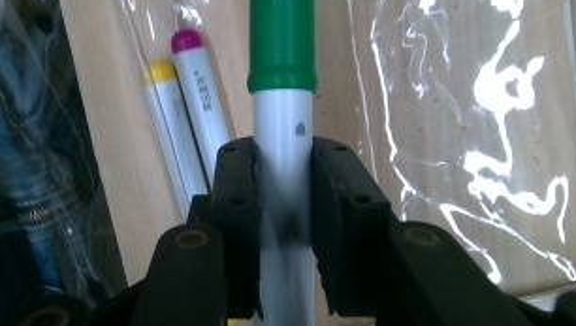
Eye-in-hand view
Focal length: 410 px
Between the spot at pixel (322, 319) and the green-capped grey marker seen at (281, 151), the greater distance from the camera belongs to the spot at pixel (322, 319).
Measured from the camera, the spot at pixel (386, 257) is 75 mm away.
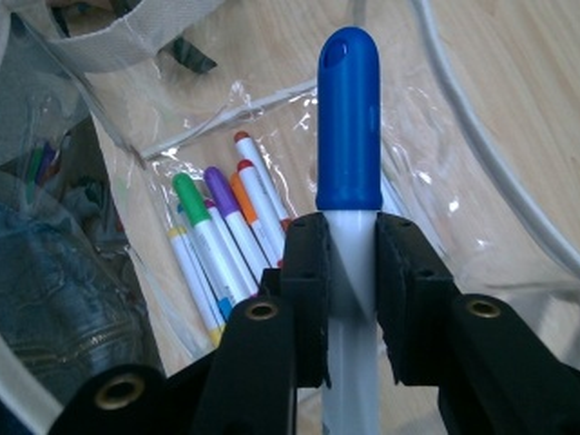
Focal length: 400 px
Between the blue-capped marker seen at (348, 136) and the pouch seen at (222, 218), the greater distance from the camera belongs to the pouch.
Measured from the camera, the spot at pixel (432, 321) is 75 mm away.
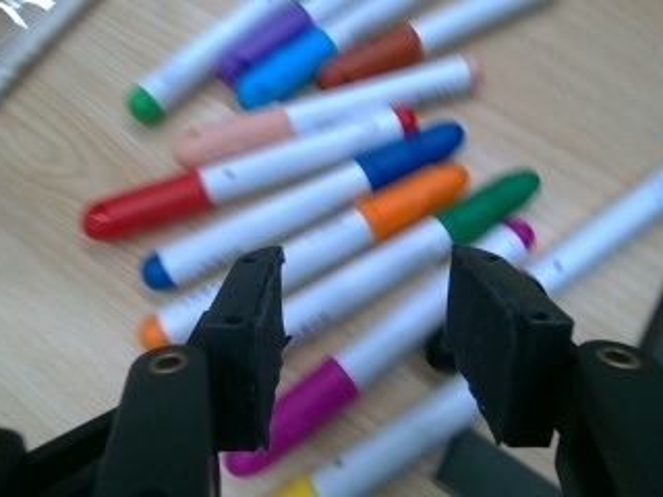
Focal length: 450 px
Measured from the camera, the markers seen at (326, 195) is 177 mm away.
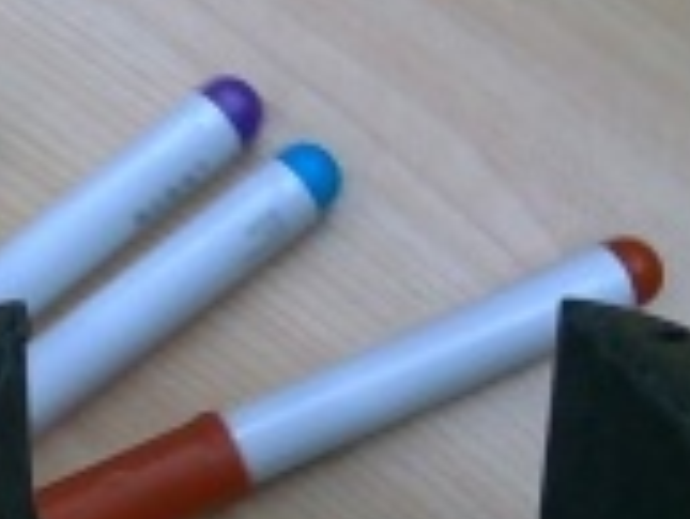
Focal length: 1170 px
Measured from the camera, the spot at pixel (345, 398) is 215 mm away.
